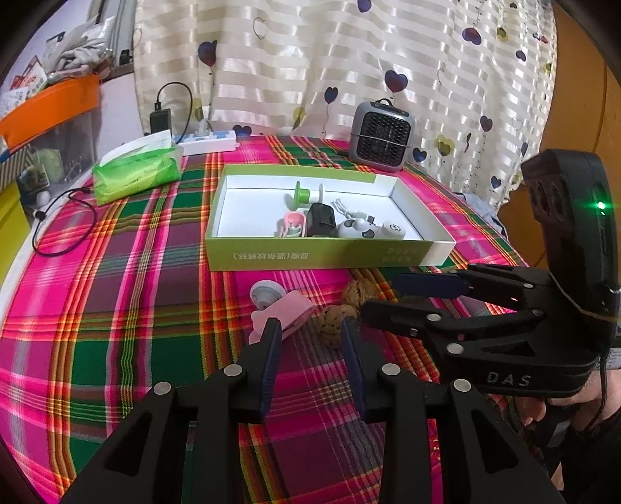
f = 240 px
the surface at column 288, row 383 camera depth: 0.132 m
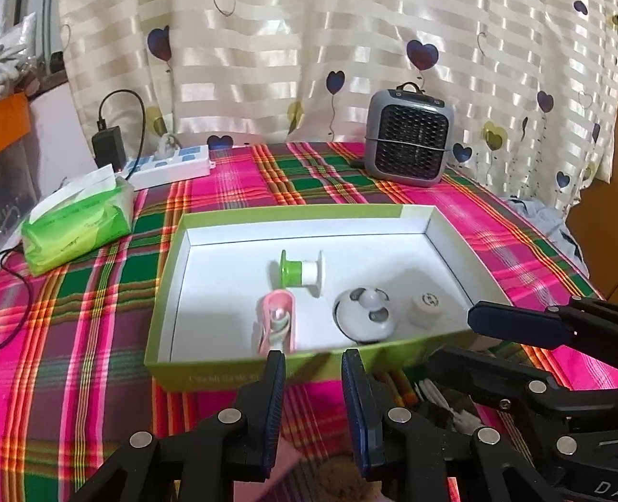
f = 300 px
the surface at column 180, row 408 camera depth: 0.141 m
